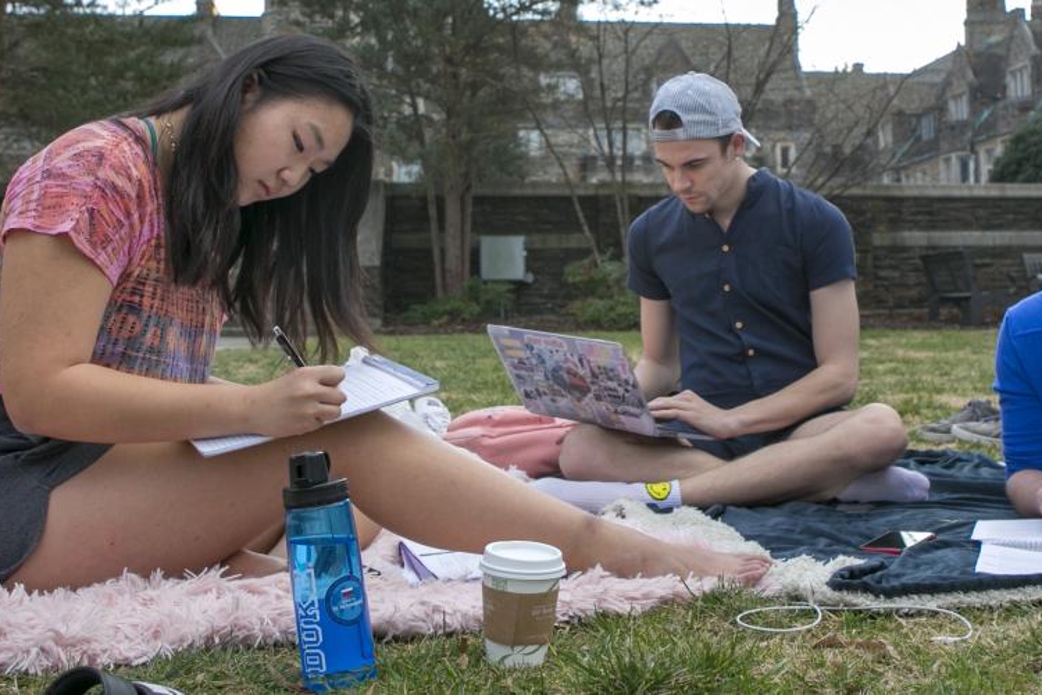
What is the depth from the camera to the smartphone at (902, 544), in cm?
323.6
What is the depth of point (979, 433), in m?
5.734
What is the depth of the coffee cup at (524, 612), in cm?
214.1
